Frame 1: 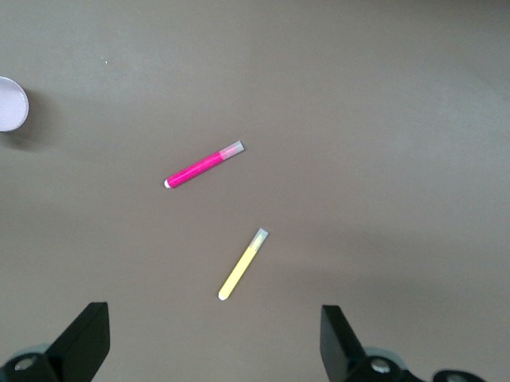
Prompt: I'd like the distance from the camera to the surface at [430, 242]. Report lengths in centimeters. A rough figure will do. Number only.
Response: 59

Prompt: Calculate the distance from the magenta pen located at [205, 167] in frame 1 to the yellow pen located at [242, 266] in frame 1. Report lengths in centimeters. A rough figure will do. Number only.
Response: 17

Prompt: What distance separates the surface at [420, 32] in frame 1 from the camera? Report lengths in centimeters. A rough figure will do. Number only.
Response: 54

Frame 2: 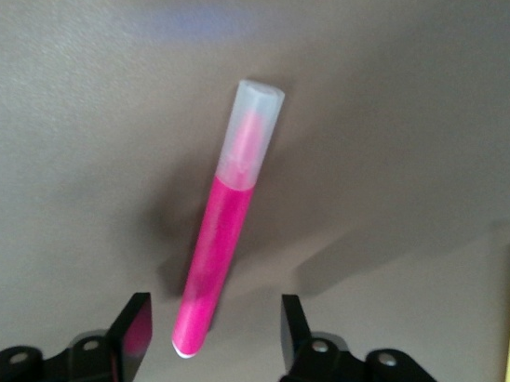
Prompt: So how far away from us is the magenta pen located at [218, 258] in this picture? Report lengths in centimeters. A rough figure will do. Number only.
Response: 15

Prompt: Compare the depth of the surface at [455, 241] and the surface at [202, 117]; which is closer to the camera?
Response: surface at [202, 117]

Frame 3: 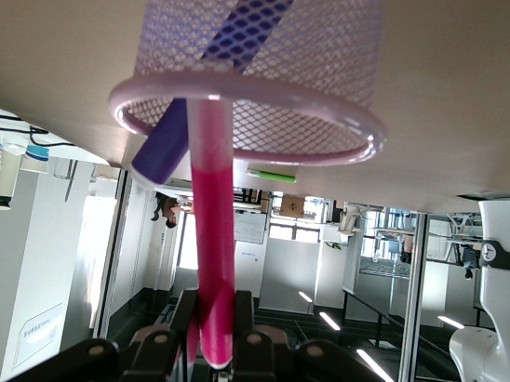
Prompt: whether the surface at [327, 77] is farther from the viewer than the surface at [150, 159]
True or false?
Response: False.

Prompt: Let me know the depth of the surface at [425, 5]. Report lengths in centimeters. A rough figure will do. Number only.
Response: 18

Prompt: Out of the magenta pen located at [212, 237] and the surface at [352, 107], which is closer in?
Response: surface at [352, 107]

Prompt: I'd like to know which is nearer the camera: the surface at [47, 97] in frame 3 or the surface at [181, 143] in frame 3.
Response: surface at [181, 143] in frame 3

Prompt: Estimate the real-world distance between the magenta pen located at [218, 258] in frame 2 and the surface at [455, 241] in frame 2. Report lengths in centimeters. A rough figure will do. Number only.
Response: 10

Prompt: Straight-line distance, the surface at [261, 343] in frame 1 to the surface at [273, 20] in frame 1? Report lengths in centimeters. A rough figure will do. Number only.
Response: 51

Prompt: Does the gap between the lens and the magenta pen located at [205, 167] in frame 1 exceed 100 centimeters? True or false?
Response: False.

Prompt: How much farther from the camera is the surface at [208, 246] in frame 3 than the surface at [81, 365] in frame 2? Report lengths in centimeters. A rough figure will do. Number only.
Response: 3

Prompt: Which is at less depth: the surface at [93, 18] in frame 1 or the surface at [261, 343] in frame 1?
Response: surface at [93, 18] in frame 1

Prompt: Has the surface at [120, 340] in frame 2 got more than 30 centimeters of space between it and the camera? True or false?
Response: False.

